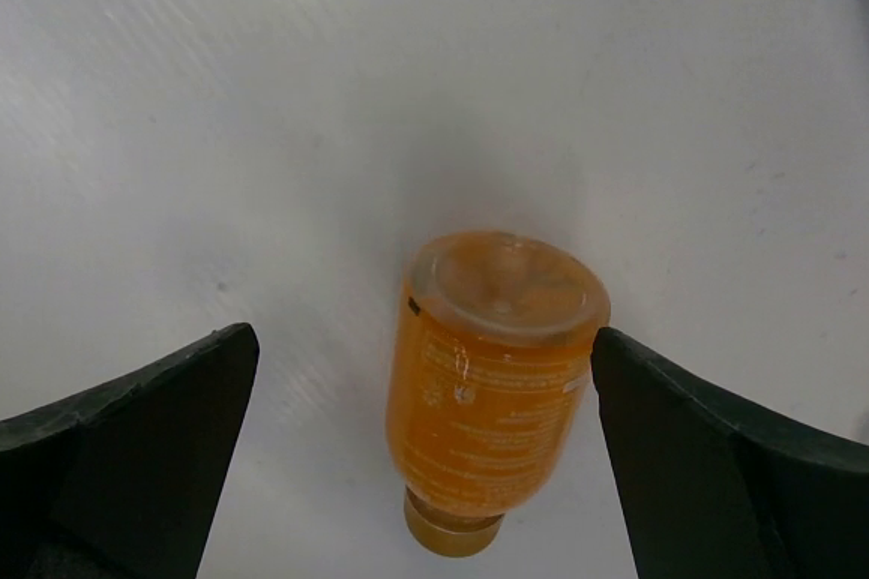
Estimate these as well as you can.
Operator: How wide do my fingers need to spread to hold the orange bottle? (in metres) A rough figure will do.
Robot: 0.06 meters
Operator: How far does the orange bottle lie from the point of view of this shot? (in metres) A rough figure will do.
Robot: 0.16 meters
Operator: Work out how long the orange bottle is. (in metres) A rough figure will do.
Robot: 0.12 meters
